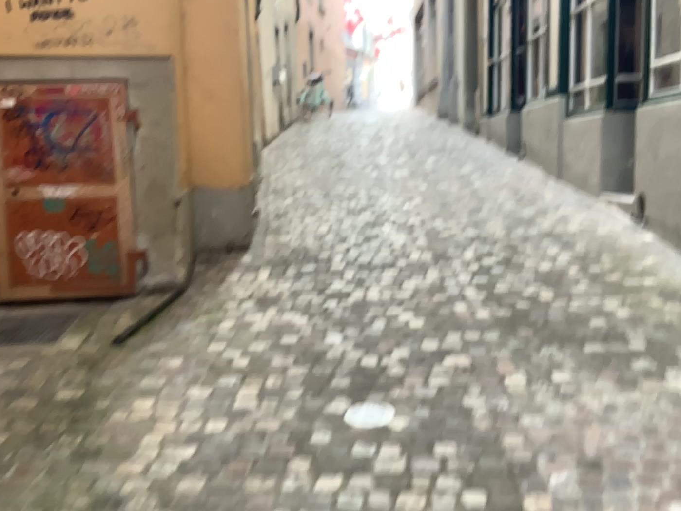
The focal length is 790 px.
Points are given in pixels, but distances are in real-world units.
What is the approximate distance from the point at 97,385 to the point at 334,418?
1049mm

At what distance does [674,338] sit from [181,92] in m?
3.14

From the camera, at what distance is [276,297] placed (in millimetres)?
4599

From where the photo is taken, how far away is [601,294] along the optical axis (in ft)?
14.7

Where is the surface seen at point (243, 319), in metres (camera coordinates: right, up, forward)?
(-0.52, -0.34, 4.23)

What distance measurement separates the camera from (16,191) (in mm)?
4768

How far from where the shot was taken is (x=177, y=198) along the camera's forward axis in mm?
4908

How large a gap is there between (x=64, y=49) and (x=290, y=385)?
2.63 m

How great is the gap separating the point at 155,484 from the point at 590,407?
1.69 metres

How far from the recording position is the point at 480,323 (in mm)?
4108

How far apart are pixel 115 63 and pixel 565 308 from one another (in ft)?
9.79

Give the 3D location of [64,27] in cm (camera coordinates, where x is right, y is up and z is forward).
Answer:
(-161, 133, 469)

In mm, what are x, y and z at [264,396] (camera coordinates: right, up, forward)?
(-308, -579, 3252)

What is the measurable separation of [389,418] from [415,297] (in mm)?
1534

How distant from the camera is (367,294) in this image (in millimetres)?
4609

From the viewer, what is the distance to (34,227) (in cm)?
481

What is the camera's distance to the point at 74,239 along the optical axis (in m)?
4.86

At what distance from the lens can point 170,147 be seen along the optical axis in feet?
15.9
